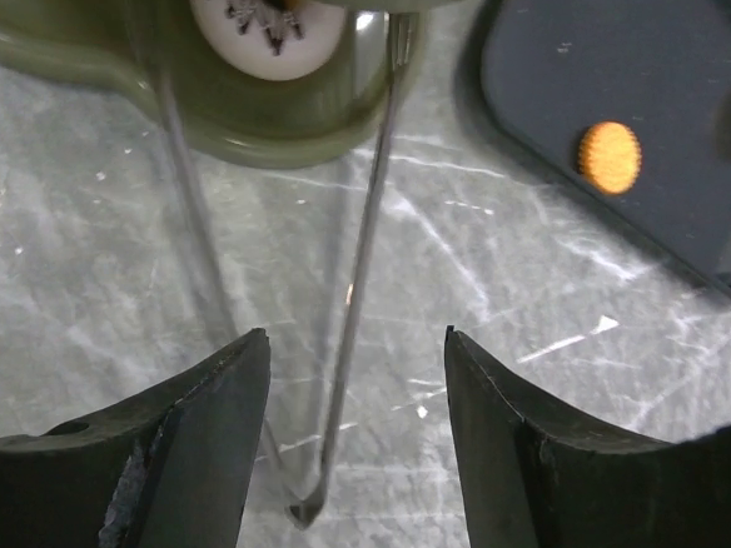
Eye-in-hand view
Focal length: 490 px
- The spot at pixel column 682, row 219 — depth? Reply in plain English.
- From where the picture was taken, the spot at pixel column 682, row 219 is about 381 millimetres away.
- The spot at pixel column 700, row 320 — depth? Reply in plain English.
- From where the picture was taken, the spot at pixel column 700, row 320 is about 406 millimetres away.
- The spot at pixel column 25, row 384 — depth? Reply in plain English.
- From where the picture was taken, the spot at pixel column 25, row 384 is about 207 millimetres away.
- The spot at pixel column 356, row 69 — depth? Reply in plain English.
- From where the picture was taken, the spot at pixel column 356, row 69 is about 251 millimetres away.
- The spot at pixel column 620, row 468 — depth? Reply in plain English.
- From where the picture was taken, the spot at pixel column 620, row 468 is about 43 millimetres away.
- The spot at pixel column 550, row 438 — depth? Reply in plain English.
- From where the picture was taken, the spot at pixel column 550, row 438 is about 69 millimetres away.
